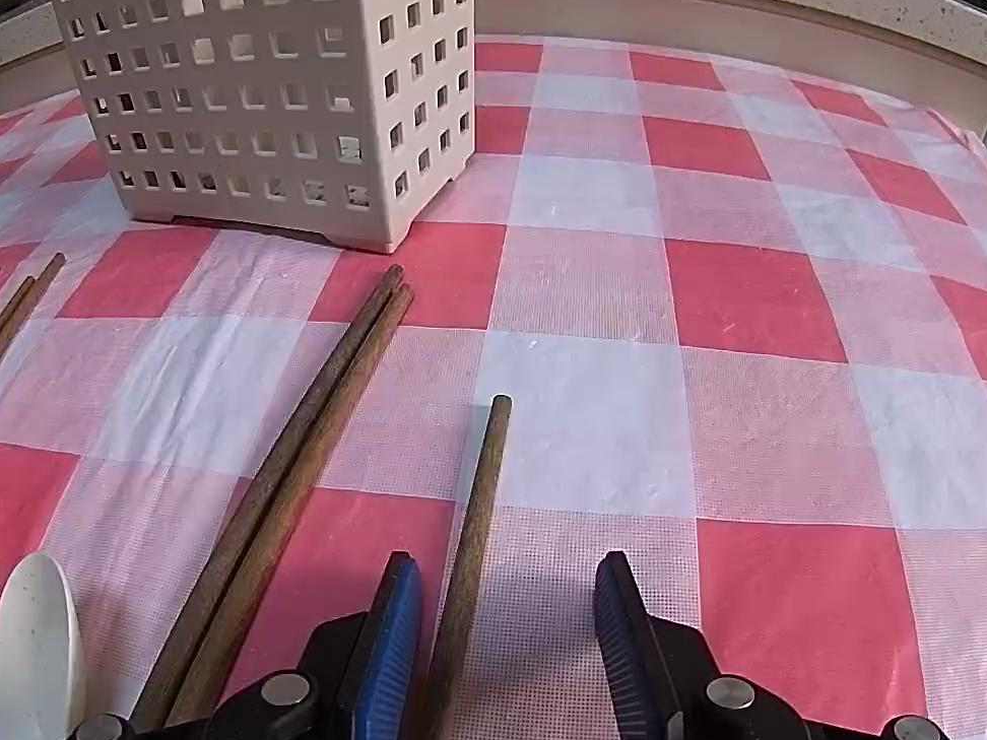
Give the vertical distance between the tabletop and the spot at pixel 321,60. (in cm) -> 7.2 cm
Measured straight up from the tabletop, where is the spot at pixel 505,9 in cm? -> 2.2 cm
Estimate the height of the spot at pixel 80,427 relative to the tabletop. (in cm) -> 0.0 cm
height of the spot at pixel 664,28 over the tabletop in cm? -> 1.6 cm
